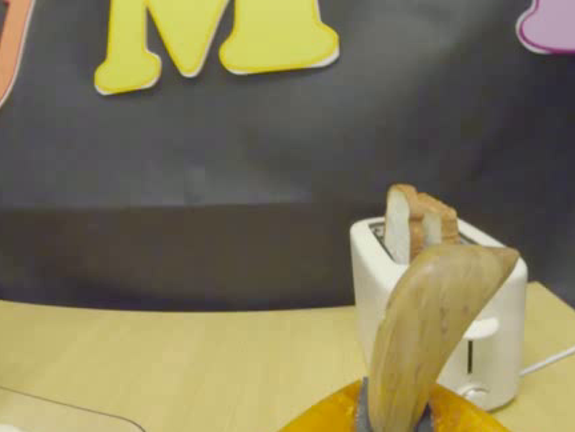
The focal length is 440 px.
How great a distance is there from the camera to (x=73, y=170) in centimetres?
59.4

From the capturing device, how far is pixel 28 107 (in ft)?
1.949

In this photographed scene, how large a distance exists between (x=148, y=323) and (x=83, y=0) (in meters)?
0.557

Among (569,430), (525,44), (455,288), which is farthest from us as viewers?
(525,44)

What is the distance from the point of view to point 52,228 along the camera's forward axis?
0.631 m

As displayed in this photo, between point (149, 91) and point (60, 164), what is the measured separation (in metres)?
0.195

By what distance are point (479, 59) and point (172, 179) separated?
41.5 cm

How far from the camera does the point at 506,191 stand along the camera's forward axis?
19.38 inches

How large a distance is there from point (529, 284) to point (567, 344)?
0.580 ft

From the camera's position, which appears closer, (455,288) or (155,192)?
(455,288)

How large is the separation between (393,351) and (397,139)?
422mm

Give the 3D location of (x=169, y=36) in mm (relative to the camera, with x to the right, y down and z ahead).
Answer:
(-168, -263, 522)

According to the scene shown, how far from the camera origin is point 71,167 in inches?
23.42

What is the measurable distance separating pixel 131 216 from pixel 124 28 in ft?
0.975

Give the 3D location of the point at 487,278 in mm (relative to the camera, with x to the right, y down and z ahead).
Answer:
(52, 19, 106)

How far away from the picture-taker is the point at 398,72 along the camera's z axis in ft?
1.515

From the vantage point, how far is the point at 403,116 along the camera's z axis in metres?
0.478

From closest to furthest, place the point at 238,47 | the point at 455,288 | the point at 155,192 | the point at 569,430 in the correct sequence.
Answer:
the point at 455,288, the point at 569,430, the point at 238,47, the point at 155,192

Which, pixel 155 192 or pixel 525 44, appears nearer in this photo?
pixel 525 44

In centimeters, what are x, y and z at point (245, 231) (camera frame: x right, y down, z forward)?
(-5.5, 2.1, 56.7)

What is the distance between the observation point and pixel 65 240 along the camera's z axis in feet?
2.079

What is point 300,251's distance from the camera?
566mm
